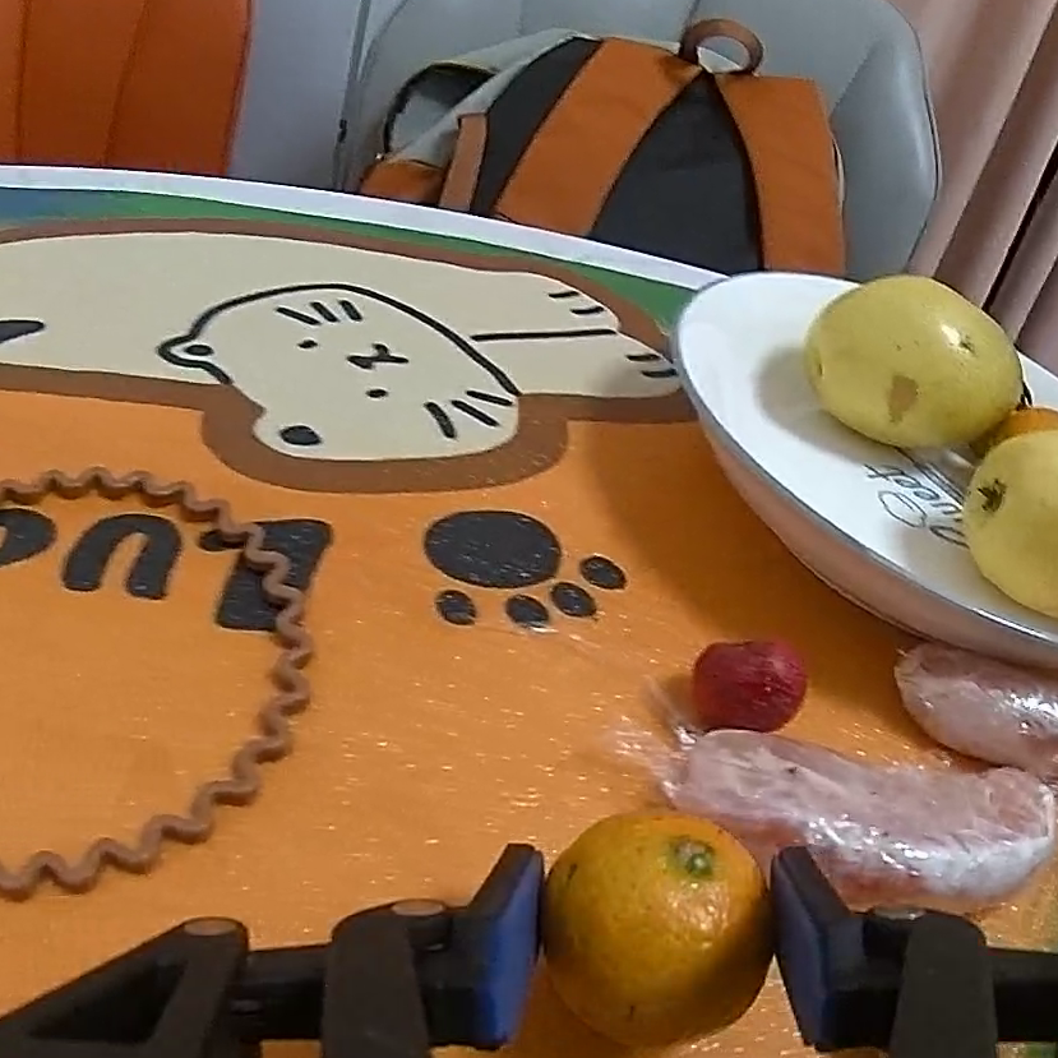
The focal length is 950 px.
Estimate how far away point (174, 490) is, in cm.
22.5
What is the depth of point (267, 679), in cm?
20.0
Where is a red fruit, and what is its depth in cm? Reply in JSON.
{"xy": [745, 687], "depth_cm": 21.5}
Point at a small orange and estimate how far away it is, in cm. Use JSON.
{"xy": [654, 906], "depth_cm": 12.3}
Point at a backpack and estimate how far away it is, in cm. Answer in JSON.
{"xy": [640, 146], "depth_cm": 61.4}
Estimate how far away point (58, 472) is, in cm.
21.6
